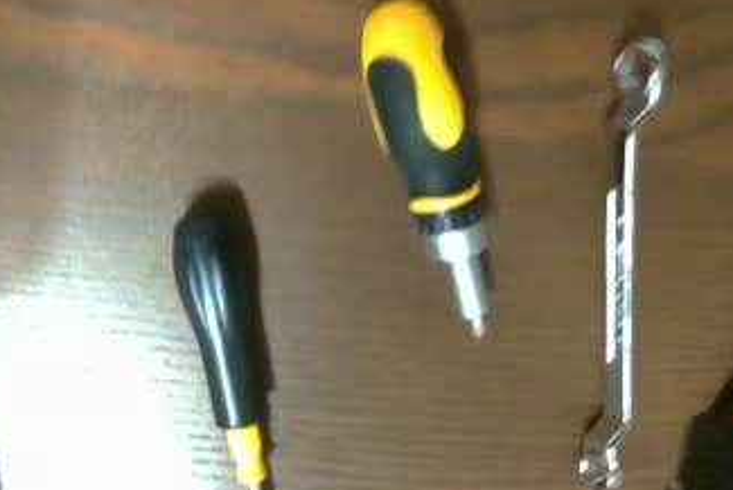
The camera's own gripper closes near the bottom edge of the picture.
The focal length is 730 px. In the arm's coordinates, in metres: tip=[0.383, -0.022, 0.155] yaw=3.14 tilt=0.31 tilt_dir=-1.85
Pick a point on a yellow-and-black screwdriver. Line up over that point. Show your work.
Yellow-and-black screwdriver: pixel (413, 95)
Going straight down, the gripper lands at: (290, 241)
Error right in the picture ≈ 0.037 m
Error up in the picture ≈ 0.051 m
Picture right, in the arm's axes = (cos(yaw), sin(yaw)) = (cos(3.14), sin(3.14)) = (-1.000, 0.002)
Picture up, in the arm's axes = (-sin(yaw), cos(yaw)) = (-0.002, -1.000)
Move = error right · picture right + error up · picture up = 0.037 · (-1.000, 0.002) + 0.051 · (-0.002, -1.000) = (-0.037, -0.051) m
Goal = tip + move = (0.383, -0.022) + (-0.037, -0.051) = (0.346, -0.073) m
Length of the move = √((-0.037)² + (-0.051)²) = 0.063 m
Lined up before the move (within 0.02 m)? 0.063 ≥ 0.02, so no
